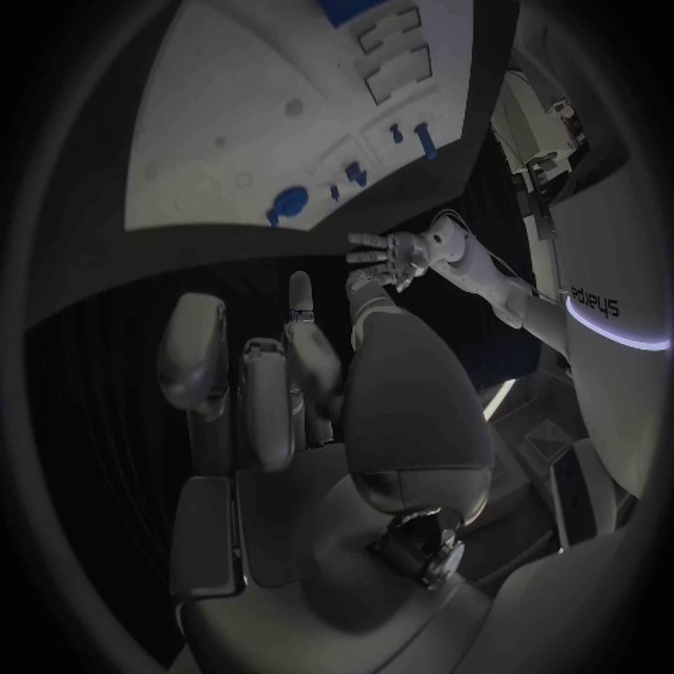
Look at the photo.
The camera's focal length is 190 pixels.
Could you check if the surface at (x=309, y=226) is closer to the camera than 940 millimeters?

Yes.

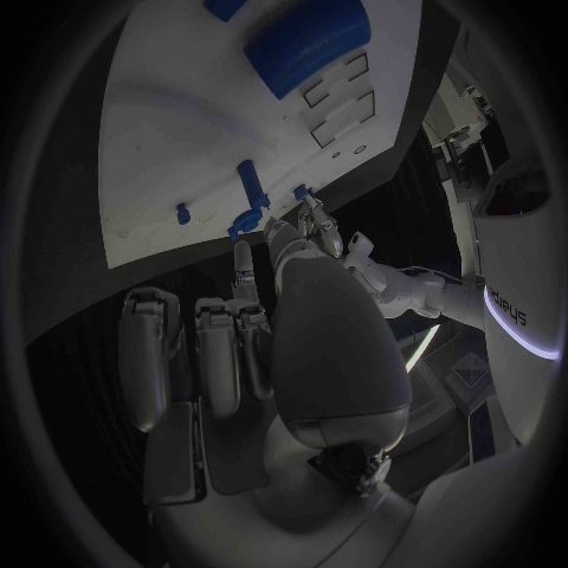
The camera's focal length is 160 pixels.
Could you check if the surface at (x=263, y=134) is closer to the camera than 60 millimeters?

No.

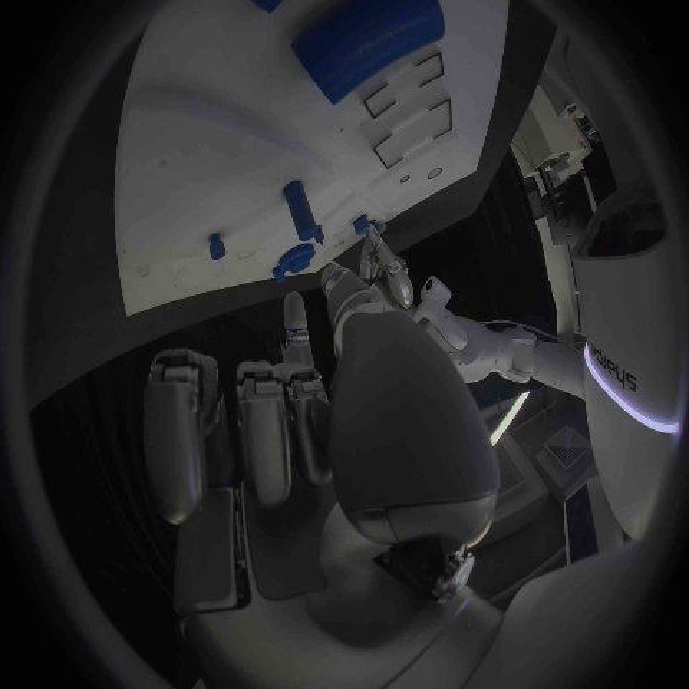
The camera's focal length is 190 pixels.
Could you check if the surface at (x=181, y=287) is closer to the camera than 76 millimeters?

No.

